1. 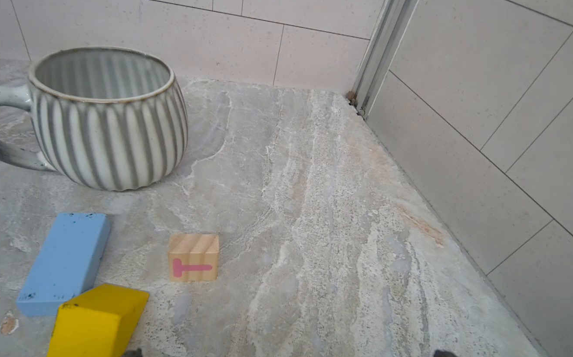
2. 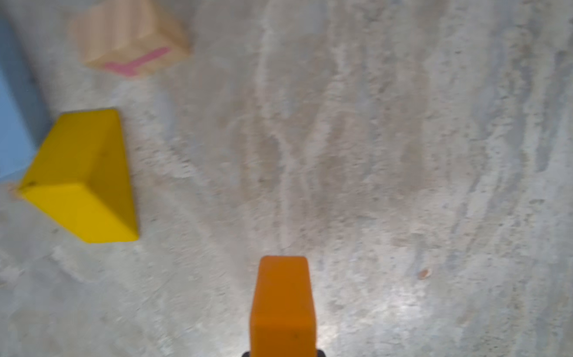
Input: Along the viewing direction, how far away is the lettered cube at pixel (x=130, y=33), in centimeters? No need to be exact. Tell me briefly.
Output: About 10 centimetres from the camera.
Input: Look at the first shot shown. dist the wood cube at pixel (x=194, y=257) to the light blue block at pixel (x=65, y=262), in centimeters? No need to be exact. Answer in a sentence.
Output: I'd say 7 centimetres.
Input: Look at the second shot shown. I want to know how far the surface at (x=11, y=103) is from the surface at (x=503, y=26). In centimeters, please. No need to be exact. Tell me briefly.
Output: ~20 centimetres
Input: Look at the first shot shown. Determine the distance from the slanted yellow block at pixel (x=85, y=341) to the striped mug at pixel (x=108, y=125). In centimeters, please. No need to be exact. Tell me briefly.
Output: Estimated: 12 centimetres.
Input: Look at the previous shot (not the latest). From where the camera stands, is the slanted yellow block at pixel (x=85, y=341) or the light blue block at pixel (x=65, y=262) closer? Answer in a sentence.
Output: The slanted yellow block is in front.
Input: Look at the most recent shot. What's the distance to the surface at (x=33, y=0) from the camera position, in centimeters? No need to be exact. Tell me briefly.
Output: 13 centimetres.
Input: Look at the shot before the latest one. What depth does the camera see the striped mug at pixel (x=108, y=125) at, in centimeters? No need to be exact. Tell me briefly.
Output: Around 18 centimetres.
